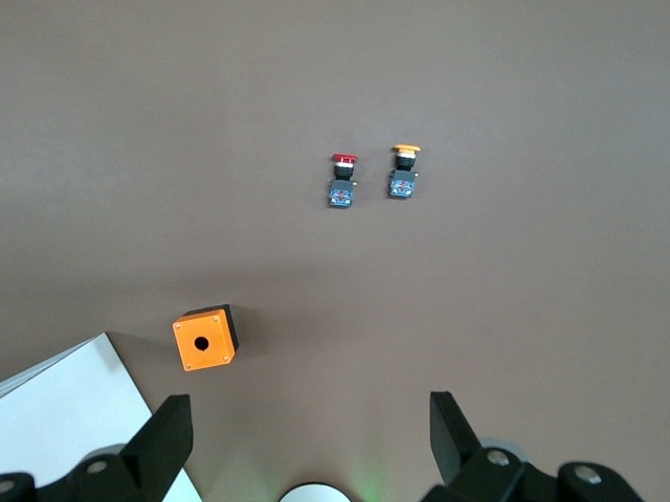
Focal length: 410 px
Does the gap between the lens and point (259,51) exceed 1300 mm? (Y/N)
N
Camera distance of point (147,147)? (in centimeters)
It's roughly 62.0 cm from the lens.
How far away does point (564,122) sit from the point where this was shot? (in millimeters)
Roughly 620 mm.
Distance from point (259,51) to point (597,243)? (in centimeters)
I get 60.9 cm.
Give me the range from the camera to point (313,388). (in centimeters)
Its depth is about 68.2 cm.
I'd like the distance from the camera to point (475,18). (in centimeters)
Maybe 59.5 cm.
